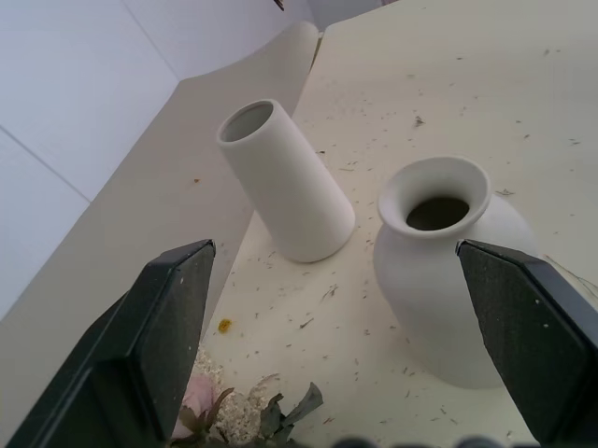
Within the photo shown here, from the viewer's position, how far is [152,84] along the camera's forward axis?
0.856m

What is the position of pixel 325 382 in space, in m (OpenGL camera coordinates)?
(0.019, -0.115, -0.271)

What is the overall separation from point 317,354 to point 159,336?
240 millimetres

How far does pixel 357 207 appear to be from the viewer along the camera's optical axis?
372mm

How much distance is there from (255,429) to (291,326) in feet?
0.290

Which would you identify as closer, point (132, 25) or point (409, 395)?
point (409, 395)

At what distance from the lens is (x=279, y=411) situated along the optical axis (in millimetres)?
254

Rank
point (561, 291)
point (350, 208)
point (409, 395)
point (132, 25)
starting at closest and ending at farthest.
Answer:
point (561, 291), point (409, 395), point (350, 208), point (132, 25)

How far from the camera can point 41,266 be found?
1.995 feet

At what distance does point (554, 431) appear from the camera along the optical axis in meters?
0.067

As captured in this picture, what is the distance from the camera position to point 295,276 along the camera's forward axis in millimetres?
351

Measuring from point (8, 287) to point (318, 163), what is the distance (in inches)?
21.69

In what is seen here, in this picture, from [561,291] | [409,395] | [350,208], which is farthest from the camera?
[350,208]

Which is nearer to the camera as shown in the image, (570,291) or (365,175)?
(570,291)

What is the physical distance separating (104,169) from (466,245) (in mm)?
774

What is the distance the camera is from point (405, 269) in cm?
16.7

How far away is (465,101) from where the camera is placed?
398mm

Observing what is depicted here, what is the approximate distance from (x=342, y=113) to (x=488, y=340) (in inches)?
17.51

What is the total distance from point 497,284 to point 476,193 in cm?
7.6

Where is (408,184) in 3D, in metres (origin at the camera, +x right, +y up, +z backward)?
(0.052, 0.021, -0.174)

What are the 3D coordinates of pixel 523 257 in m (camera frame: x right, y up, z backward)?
(0.050, -0.007, -0.082)

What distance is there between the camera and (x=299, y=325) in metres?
0.315

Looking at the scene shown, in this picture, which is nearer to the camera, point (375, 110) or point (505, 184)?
point (505, 184)
